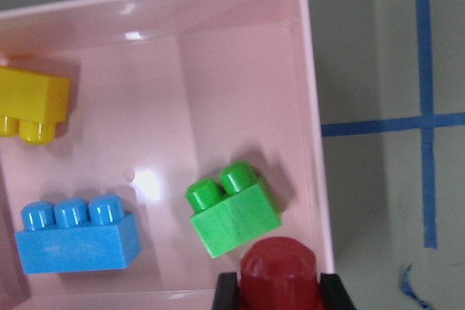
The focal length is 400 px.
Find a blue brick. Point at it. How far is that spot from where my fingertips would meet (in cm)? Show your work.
Where the fingertips would meet: at (278, 296), depth: about 16.0 cm
Blue brick: at (68, 236), depth: about 29.2 cm
Ahead = object depth - fingertip depth = 29.2 - 16.0 = 13.2 cm
Right of the fingertips: about -14.5 cm
Down from the fingertips: about 0.4 cm
Total distance = sqrt(ahead^2 + right^2 + down^2) = sqrt(13.2^2 + (-14.5)^2 + 0.4^2) = 19.6 cm
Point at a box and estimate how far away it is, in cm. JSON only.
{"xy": [191, 74], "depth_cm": 28.9}
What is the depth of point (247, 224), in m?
0.281
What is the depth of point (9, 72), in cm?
27.3
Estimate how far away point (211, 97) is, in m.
0.290
